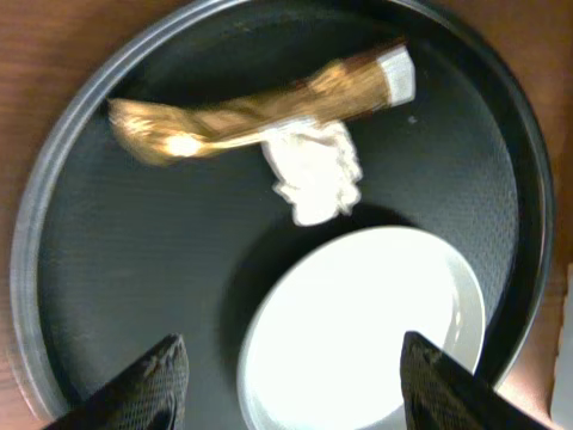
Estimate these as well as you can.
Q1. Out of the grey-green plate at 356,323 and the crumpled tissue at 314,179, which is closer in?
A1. crumpled tissue

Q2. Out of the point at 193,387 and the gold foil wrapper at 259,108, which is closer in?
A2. gold foil wrapper at 259,108

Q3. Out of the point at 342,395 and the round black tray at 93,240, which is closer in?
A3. round black tray at 93,240

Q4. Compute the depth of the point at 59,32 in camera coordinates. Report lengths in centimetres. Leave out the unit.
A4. 19.2

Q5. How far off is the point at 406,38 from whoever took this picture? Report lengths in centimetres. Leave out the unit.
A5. 23.8

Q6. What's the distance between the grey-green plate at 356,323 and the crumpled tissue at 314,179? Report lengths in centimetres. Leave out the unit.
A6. 11.5

